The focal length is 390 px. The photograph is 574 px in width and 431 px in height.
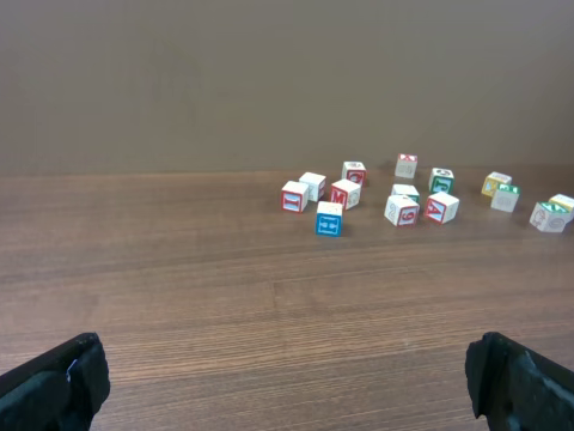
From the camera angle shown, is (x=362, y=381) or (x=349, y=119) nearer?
(x=362, y=381)

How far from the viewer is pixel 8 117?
526 mm

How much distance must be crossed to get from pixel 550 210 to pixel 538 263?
0.100m

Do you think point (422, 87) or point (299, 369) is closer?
point (299, 369)

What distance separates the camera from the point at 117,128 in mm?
559

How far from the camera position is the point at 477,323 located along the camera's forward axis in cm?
35.4

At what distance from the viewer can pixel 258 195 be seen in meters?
0.552

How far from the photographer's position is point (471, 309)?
369 millimetres

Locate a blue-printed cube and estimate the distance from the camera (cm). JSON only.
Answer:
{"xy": [329, 222], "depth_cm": 46.2}

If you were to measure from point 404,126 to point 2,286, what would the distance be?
57.8cm

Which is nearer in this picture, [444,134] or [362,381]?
[362,381]

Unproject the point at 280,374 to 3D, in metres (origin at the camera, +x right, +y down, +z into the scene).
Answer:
(-0.005, 0.121, 0.296)

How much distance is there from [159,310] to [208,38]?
0.365m

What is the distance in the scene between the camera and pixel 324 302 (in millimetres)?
369

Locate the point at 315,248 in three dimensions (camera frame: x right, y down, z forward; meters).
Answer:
(0.032, 0.038, 0.447)

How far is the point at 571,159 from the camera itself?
29.01 inches

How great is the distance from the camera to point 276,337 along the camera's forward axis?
328mm

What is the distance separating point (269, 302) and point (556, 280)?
316 mm
